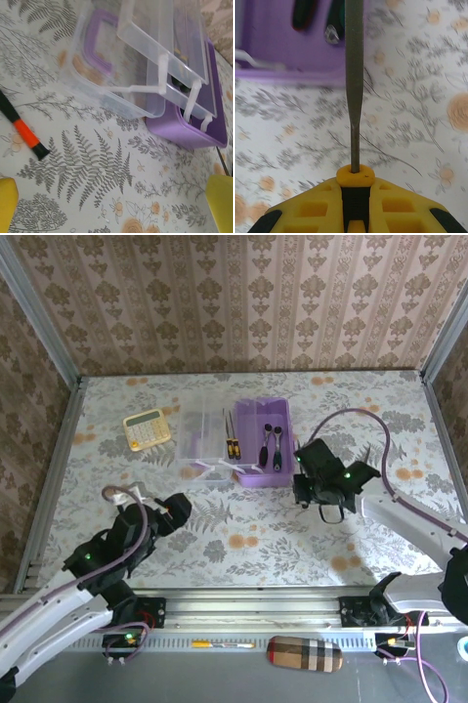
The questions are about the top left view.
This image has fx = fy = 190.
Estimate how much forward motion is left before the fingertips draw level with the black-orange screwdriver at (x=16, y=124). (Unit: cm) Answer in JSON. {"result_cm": 10.3}
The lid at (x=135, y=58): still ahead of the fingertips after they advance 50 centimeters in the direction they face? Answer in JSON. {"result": false}
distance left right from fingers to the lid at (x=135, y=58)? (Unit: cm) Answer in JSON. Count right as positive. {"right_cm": 5.1}
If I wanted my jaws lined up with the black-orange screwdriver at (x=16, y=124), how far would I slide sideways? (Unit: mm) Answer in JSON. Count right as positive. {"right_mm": -97}
